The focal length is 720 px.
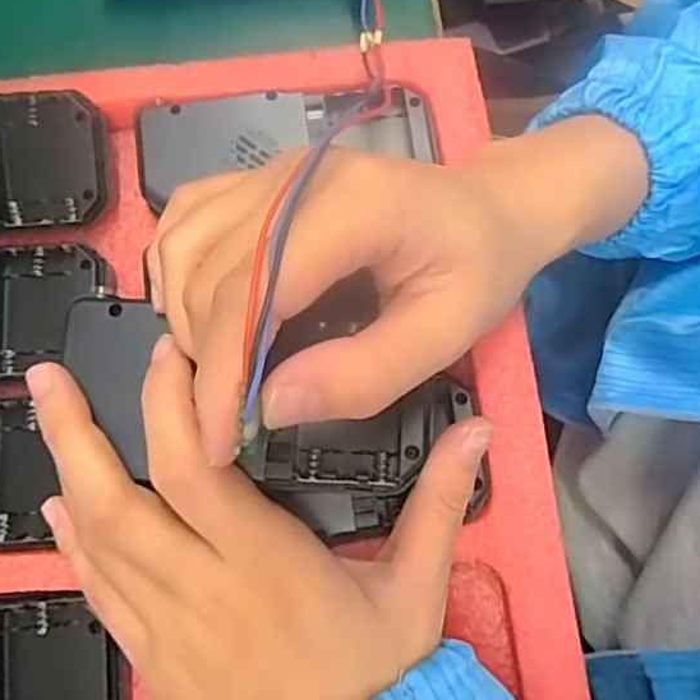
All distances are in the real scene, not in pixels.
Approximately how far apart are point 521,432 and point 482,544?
1.65 inches

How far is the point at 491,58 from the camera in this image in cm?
66.6

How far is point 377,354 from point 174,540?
8.5 centimetres

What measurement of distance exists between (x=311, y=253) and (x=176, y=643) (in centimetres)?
12.8

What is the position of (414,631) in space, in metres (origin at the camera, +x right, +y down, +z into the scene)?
(0.019, 0.082, 0.220)

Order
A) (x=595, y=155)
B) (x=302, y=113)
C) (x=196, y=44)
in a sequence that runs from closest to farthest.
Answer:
(x=595, y=155) → (x=302, y=113) → (x=196, y=44)

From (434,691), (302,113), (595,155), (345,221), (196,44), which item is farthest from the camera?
(196,44)

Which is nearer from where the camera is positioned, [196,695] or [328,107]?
[196,695]

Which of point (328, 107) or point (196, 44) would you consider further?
point (196, 44)

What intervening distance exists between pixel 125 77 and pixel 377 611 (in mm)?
230

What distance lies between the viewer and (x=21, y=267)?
0.285m

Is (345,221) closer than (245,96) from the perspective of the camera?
Yes

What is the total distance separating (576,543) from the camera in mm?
413

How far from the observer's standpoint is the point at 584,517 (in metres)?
0.412

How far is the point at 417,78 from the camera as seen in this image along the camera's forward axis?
29.0cm

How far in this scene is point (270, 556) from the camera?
213mm

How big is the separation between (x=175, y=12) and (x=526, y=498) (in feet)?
0.873

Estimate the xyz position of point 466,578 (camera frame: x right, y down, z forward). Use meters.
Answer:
(0.043, 0.083, 0.273)

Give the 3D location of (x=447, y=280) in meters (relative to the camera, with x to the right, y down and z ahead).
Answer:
(0.027, -0.020, 0.198)

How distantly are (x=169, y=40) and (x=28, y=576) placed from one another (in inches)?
9.42

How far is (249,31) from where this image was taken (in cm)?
33.4

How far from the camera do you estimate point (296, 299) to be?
0.583 ft

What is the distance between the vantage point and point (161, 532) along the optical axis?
0.212m
